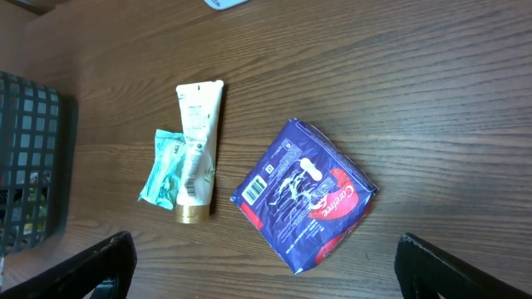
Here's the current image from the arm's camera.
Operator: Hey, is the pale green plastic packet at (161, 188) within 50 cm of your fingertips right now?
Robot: Yes
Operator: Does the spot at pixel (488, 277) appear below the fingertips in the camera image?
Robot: Yes
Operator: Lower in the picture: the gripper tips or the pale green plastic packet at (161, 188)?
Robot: The gripper tips
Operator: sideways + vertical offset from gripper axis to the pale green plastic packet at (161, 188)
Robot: Left: 15.4 cm / down: 15.0 cm
